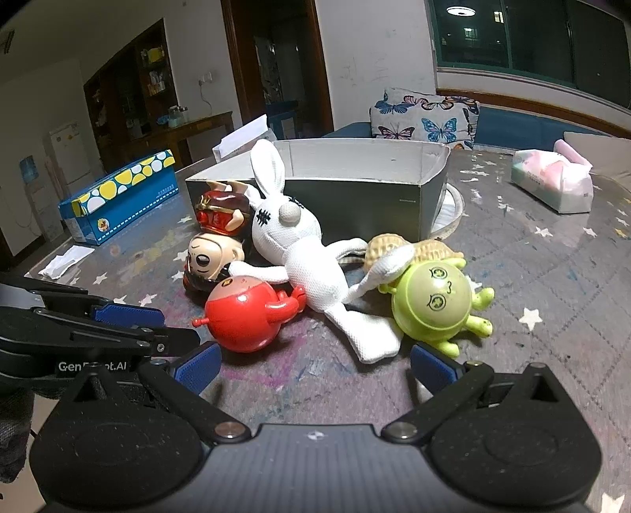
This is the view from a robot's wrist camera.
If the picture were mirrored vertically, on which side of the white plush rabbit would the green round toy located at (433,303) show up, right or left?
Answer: right
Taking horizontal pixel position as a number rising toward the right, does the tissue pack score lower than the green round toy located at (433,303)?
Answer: no
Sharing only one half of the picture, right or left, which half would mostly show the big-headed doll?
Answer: left
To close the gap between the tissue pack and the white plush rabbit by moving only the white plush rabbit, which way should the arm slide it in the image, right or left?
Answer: right
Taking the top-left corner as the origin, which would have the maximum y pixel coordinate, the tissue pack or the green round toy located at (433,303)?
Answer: the green round toy
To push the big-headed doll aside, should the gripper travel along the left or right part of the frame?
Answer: left
